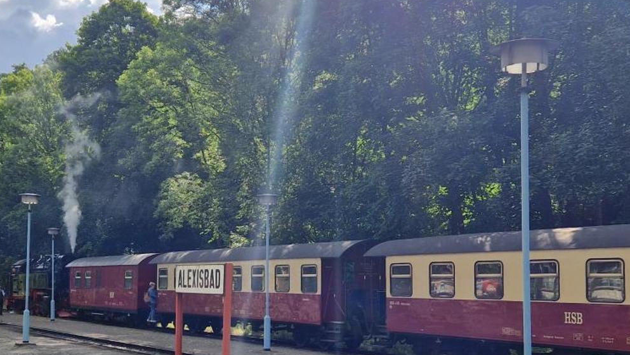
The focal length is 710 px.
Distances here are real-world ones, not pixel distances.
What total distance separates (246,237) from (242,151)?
405cm

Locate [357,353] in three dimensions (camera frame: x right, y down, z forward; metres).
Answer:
(1.18, 4.99, 20.09)

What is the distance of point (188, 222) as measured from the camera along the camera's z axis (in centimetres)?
3587

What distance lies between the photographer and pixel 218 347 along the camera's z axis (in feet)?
68.8

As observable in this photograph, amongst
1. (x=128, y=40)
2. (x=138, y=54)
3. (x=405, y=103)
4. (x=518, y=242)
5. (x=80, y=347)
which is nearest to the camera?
(x=518, y=242)

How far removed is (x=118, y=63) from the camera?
1987 inches

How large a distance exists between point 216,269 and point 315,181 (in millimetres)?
7245

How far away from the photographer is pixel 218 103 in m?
36.3

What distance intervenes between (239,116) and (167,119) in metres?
6.73

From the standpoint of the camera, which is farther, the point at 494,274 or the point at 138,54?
the point at 138,54

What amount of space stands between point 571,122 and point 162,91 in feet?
79.3

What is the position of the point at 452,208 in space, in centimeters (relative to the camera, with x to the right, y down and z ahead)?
(456, 109, 2453)

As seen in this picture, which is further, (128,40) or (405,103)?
(128,40)

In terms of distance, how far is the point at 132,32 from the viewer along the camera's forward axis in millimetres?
51872

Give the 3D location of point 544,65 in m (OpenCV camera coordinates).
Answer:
(2.72, -1.32, 9.02)

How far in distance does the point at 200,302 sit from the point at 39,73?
106 ft

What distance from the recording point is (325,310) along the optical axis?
66.2ft

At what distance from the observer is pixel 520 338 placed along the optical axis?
1538 centimetres

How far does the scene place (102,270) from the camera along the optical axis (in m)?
31.2

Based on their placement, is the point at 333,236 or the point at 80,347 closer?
the point at 80,347

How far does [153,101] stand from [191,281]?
55.2 feet

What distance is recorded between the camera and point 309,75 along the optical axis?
2953 cm

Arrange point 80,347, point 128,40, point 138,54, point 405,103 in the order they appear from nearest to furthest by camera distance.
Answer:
point 80,347
point 405,103
point 138,54
point 128,40
